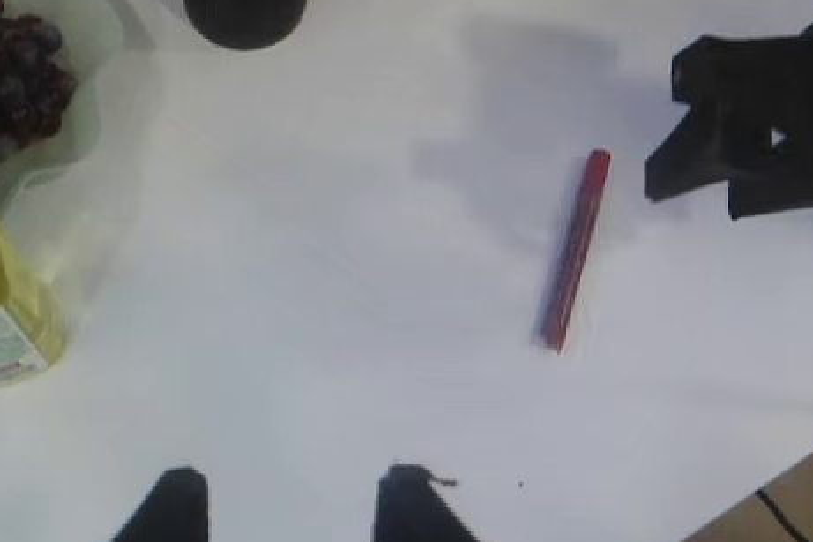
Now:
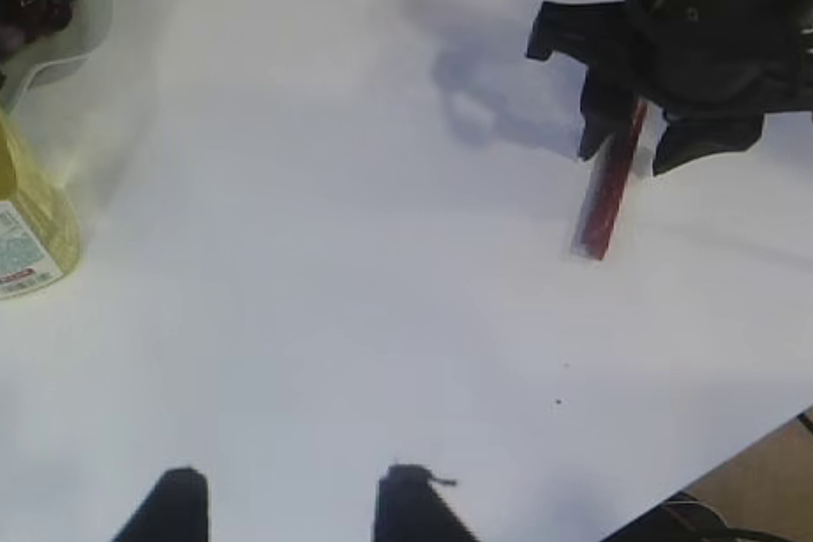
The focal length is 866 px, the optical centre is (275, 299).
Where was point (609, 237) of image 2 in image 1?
[566, 328]
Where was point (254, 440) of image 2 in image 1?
[231, 526]
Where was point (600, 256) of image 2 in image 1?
[558, 347]
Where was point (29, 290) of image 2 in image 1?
[16, 380]
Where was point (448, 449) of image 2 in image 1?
hidden
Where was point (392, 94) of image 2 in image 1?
[360, 195]
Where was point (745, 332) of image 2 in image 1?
[692, 419]
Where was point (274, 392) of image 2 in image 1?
[250, 479]
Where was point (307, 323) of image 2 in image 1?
[282, 412]
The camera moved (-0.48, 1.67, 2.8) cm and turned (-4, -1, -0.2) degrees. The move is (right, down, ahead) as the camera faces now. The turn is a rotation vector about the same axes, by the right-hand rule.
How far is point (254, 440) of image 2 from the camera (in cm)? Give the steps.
Same point in image 1: (231, 526)
Lens distortion: small
Without the rotation = (231, 526) rotated by (4, 1, 0.2) degrees = (246, 462)
Disparity in y = 462 - 440 = 22 px
Pixels from centre = 462 - 299 = 163 px
Depth = (focal length * move down - pixels from centre * move ahead) / disparity = (866 * 1.67 - 163 * 2.8) / 22 = (1446.22 - 456.4) / 22 = 989.82 / 22 = 45.0 cm
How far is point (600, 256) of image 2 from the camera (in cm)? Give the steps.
Same point in image 1: (558, 347)
Lens distortion: small
Without the rotation = (558, 347) rotated by (4, 1, 0.2) degrees = (574, 288)
Disparity in y = 288 - 256 = 32 px
Pixels from centre = 288 - 299 = -11 px
Depth = (focal length * move down - pixels from centre * move ahead) / disparity = (866 * 1.67 - (-11) * 2.8) / 32 = (1446.22 - (-30.8)) / 32 = 1477.02 / 32 = 46.2 cm
